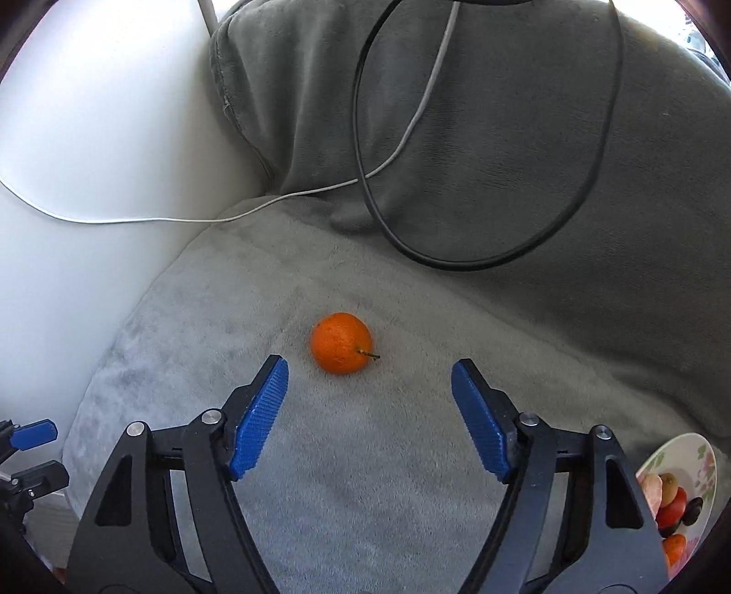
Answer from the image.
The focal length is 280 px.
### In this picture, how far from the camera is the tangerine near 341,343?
~152 millimeters

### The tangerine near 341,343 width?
~35 millimeters

